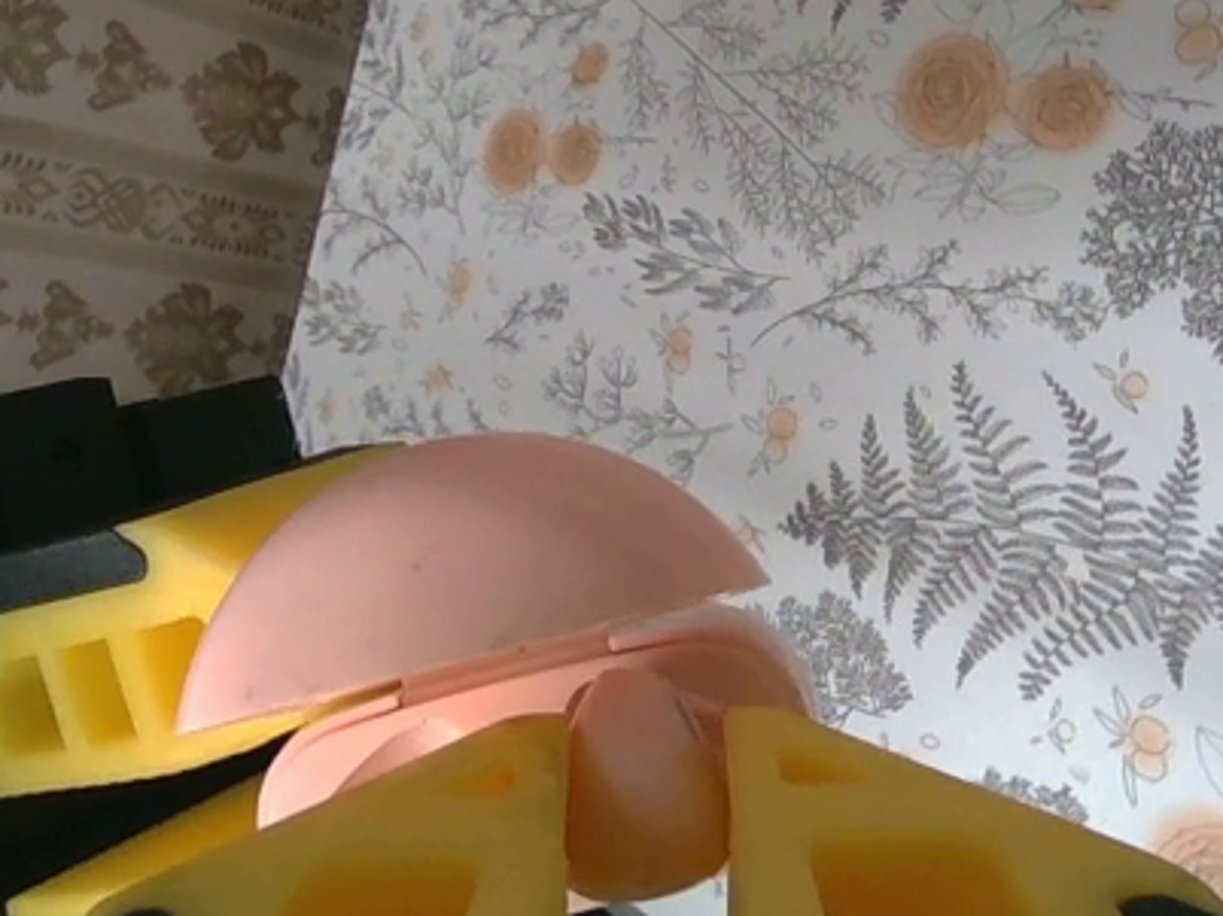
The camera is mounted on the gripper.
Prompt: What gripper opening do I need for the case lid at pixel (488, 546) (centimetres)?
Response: 1.7 centimetres

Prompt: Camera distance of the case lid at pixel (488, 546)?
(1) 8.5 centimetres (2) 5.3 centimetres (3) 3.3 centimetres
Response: 1

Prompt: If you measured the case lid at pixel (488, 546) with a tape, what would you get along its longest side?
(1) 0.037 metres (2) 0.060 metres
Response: 1

